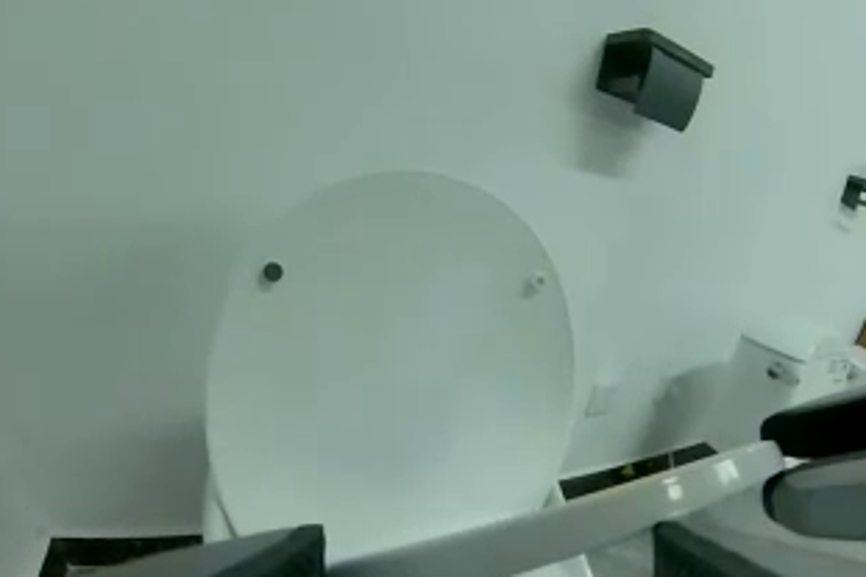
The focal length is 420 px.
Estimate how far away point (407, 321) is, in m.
0.378
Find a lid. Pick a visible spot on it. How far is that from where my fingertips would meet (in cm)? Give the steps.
Where the fingertips would meet: at (520, 516), depth ~ 11.0 cm
Lid: at (394, 355), depth ~ 38.0 cm
Forward = object depth - fingertip depth = 38.0 - 11.0 = 27.0 cm
Right of the fingertips ~ -9.8 cm
Down from the fingertips ~ -2.4 cm
Total distance = sqrt(forward**2 + right**2 + down**2) = sqrt(27.0**2 + (-9.8)**2 + (-2.4)**2) = 28.8 cm
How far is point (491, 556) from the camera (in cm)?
9.3
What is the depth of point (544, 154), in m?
0.677
